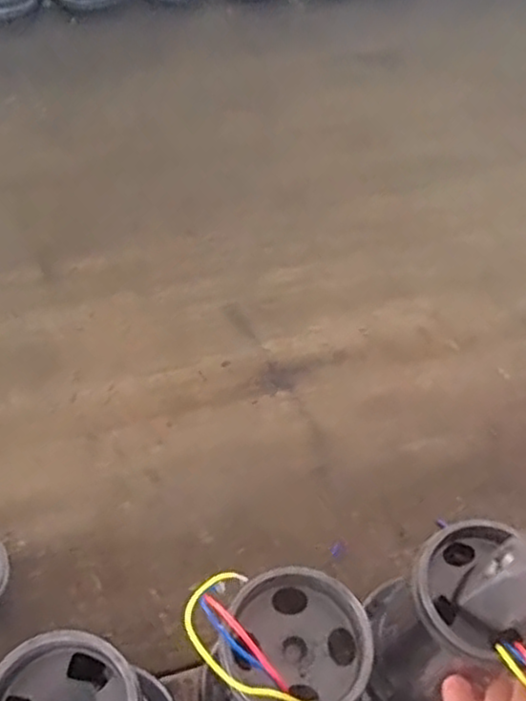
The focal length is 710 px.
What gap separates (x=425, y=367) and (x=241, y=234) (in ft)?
0.896

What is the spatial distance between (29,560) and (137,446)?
14.6cm

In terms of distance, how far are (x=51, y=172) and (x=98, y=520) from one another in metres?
0.471

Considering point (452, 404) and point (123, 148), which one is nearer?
point (452, 404)

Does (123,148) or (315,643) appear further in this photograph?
(123,148)

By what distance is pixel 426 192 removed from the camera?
0.924m

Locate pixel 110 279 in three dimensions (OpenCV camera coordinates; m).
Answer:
(-0.175, -0.080, 0.812)

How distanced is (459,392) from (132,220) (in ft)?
1.415

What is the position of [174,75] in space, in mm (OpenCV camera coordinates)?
(-126, -386, 1022)

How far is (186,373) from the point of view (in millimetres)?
746

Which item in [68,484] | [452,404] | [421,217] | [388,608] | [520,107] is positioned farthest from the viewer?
[520,107]

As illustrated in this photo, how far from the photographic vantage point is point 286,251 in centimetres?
85.2

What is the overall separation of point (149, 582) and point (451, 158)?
26.17 inches

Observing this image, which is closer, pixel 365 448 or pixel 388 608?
pixel 388 608

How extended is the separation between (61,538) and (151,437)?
0.130 meters

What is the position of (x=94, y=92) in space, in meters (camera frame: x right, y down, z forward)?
(-0.230, -0.352, 0.985)

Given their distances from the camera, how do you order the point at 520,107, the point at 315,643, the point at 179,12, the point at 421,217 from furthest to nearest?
the point at 179,12
the point at 520,107
the point at 421,217
the point at 315,643

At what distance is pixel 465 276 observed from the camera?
2.776 ft

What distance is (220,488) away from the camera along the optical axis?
2.209 ft

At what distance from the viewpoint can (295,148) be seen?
37.31 inches

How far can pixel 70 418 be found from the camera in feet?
2.325

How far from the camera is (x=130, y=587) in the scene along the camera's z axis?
61.0 centimetres

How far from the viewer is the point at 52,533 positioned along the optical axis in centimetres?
63.4
